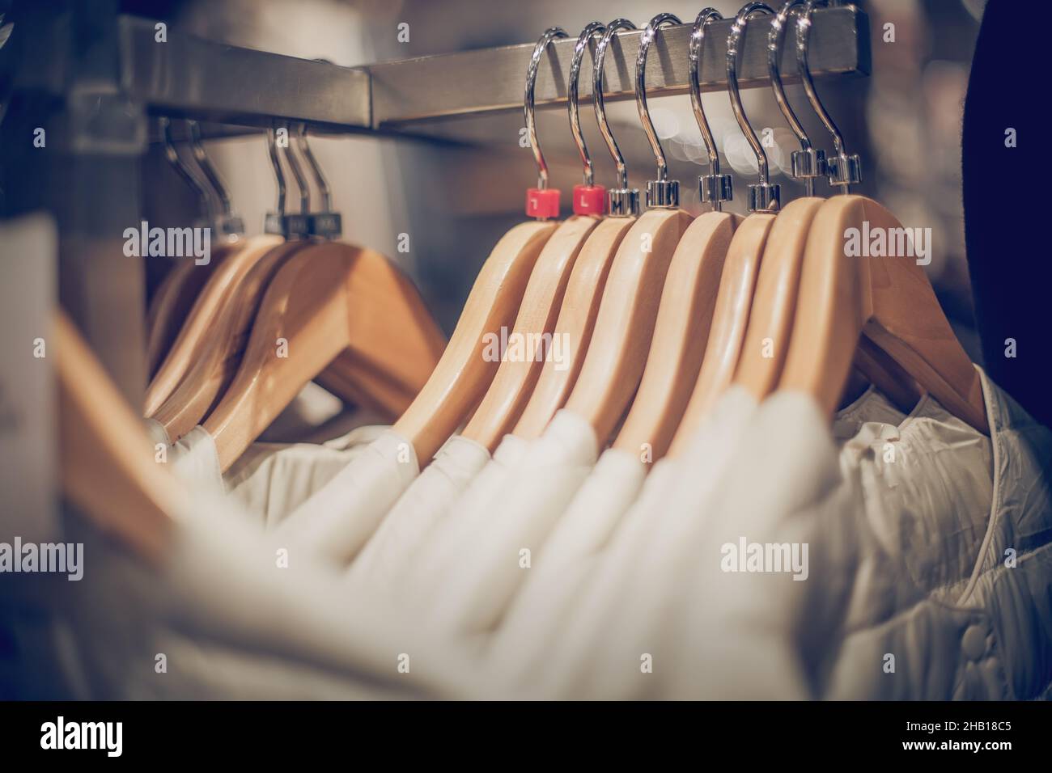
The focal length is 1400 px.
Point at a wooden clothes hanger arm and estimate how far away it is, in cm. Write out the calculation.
Location: (109, 454)
Opposite edges: (55, 321), (158, 563)
Size in pixels = √((158 − 55)² + (563 − 321)²) = 263 px
Actual size ≈ 10.6 cm
Distance = focal length × actual size ÷ size in pixels = 1400 × 10.6 ÷ 263 = 56.4 cm
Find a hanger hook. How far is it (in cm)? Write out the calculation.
Location: (714, 179)
Opposite edges: (697, 14), (716, 210)
Size in pixels = √((716 − 697)² + (210 − 14)²) = 197 px
Actual size ≈ 10.6 cm
Distance = focal length × actual size ÷ size in pixels = 1400 × 10.6 ÷ 197 = 75.3 cm
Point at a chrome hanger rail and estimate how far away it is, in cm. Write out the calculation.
Location: (439, 74)
Opposite edges: (28, 87), (868, 56)
Size in pixels = √((868 − 28)² + (87 − 56)²) = 841 px
Actual size ≈ 46.2 cm
Distance = focal length × actual size ÷ size in pixels = 1400 × 46.2 ÷ 841 = 76.9 cm
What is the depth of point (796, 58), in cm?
73.4
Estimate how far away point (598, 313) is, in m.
0.72
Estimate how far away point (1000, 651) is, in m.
0.70
